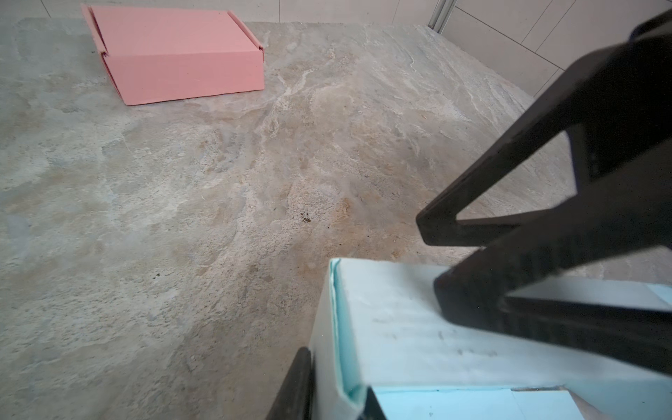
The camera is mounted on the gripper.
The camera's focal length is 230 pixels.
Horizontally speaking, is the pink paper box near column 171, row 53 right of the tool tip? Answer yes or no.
no
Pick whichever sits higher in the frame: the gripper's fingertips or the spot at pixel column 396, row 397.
the gripper's fingertips
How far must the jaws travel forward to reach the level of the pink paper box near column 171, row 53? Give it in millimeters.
approximately 216 millimeters
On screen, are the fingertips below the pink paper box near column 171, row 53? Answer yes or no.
yes
